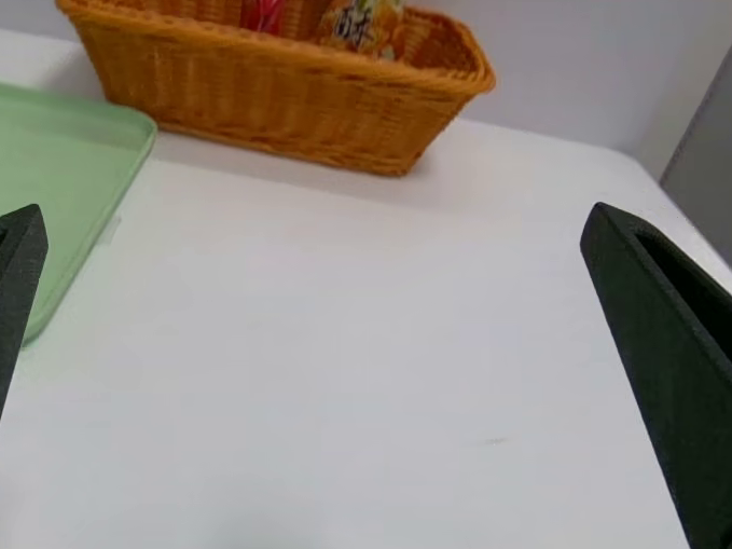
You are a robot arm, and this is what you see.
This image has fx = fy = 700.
Operator: Could you work out the distance between the surface at (18, 264) and the surface at (399, 84)? Answer in a sentence.
Robot: The surface at (399, 84) lies at a distance from the surface at (18, 264) of about 370 mm.
Operator: The surface at (306, 305) from the surface at (660, 98), distance? Answer in a sentence.
Robot: The vector from the surface at (306, 305) to the surface at (660, 98) has a length of 461 mm.
Operator: Please tell me the depth of the surface at (215, 398) as seen from the camera. Answer in a sentence.
Robot: In this image, the depth of the surface at (215, 398) is roughly 282 mm.
Operator: Give the depth of the surface at (704, 442) relative to the camera. Answer in a sentence.
Robot: The estimated depth of the surface at (704, 442) from the camera is 91 mm.
